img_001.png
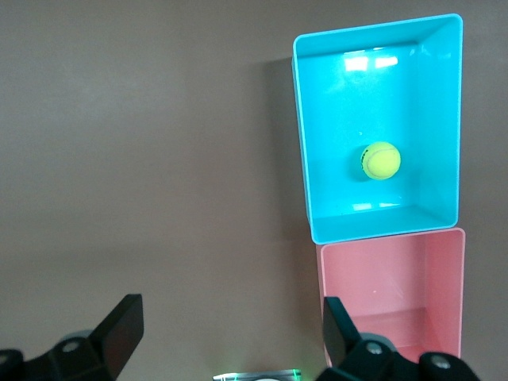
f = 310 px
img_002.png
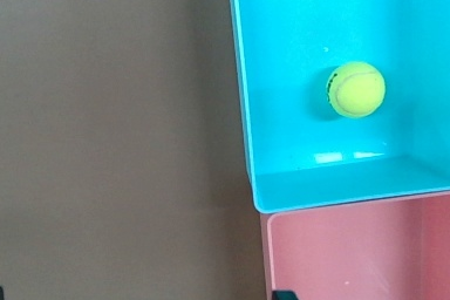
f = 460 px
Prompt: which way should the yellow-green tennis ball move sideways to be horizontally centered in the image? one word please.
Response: left

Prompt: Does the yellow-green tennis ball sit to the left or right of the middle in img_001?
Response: right

